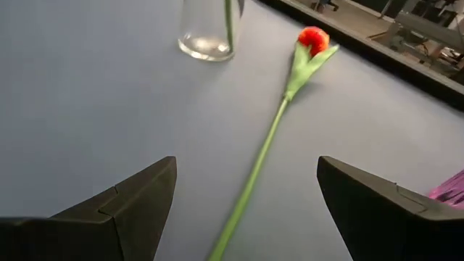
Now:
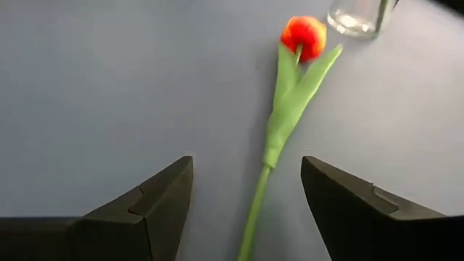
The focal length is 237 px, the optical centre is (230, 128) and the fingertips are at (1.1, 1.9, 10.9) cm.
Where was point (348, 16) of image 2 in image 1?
[200, 39]
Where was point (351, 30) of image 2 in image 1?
[205, 53]
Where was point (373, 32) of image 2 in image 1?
[228, 52]
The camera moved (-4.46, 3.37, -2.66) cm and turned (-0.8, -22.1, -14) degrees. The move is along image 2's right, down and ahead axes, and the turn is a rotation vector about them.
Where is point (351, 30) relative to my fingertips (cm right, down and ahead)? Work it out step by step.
In image 1: (205, 53)
Lens distortion: small
Corrected for the turn = (205, 53) rotated by (0.8, 22.1, 14) degrees = (318, 53)
Disparity in x = 318 - 351 = -33 px
Pixels from centre = 318 - 230 = 88 px
Depth = (focal length * move right - pixels from centre * move ahead) / disparity = (237 * (-4.46) - 88 * (-2.66)) / (-33) = (-1057.02 - (-234.08)) / (-33) = -822.94 / (-33) = 24.9 cm
Right of the camera ~ 12.8 cm
Down from the camera ~ -10.5 cm
From the fingertips = (right, down, depth) - fingertips = (12.8, -10.5, 24.9) - (1.1, 1.9, 10.9) = (11.7, -12.4, 14.0) cm
Is that point where the fingertips would close? no
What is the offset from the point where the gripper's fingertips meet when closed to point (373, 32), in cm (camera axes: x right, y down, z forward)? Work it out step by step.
In image 1: (228, 52)
Lens distortion: small, but there's too little parallax to triangulate reliably
Depth ~ 24.7 cm
Right of the camera ~ 15.2 cm
Down from the camera ~ -10.1 cm
From the fingertips = (right, down, depth) - fingertips = (15.2, -10.1, 24.7) - (1.1, 1.9, 10.9) = (14.1, -12.0, 13.8) cm
Is that point where the fingertips would close? no
